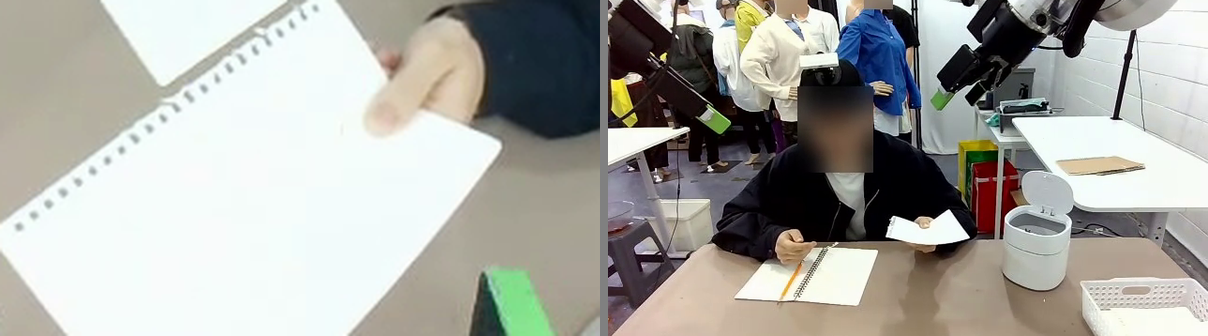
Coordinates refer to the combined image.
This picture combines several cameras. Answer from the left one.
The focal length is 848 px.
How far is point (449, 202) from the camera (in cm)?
56.9
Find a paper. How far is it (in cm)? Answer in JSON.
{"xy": [239, 230], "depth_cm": 57.7}
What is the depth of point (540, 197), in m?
0.56
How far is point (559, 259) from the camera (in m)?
0.55
